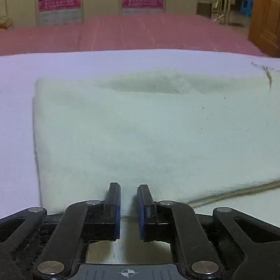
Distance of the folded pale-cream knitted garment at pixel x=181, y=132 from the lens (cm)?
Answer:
Looks like 20.4 cm.
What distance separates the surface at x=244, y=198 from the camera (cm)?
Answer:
I'd estimate 16.4 cm.
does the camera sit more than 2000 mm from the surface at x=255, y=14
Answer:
Yes
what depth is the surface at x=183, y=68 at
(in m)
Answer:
It's 0.313 m away.
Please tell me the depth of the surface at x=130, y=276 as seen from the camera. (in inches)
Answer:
2.4 in, roughly.
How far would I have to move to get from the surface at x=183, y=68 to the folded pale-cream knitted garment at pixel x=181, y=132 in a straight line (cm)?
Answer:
Somewhere around 13.8 cm.
